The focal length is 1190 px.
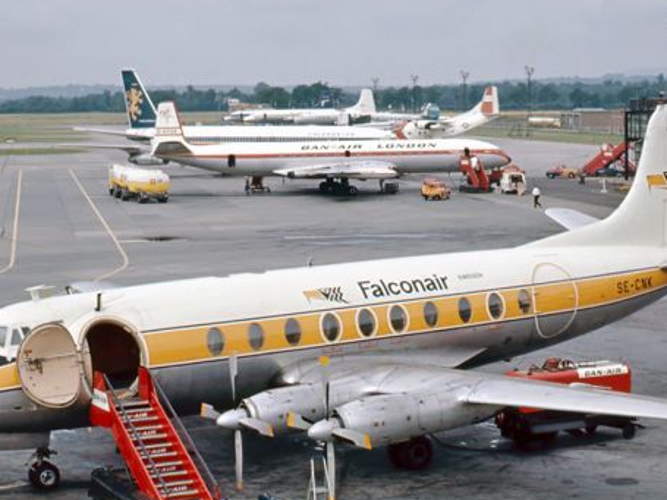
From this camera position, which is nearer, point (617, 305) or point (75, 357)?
point (75, 357)

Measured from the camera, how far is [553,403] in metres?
24.4

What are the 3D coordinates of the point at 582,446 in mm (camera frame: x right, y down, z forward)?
(6115, 4820, 28901)

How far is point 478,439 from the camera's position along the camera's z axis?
1172 inches

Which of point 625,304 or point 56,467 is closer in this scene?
point 56,467

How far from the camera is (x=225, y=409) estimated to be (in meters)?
28.1

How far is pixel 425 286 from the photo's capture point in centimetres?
2952

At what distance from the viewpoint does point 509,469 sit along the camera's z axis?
89.2ft

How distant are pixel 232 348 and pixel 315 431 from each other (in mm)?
4129

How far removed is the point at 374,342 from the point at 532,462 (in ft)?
15.4

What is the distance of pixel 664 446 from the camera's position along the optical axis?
2873cm

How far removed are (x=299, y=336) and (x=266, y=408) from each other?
311 cm

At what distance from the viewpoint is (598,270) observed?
31.9 metres

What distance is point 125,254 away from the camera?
6362cm

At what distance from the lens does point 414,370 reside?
88.4 feet

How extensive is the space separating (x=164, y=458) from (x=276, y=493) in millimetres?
2688

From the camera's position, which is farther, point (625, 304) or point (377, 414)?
point (625, 304)

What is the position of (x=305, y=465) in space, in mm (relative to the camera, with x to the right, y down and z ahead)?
(-658, 5090, 27957)

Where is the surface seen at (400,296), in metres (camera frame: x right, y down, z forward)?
(1.66, 1.15, 29.10)

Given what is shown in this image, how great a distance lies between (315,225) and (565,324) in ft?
147

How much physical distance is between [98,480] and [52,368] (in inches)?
109
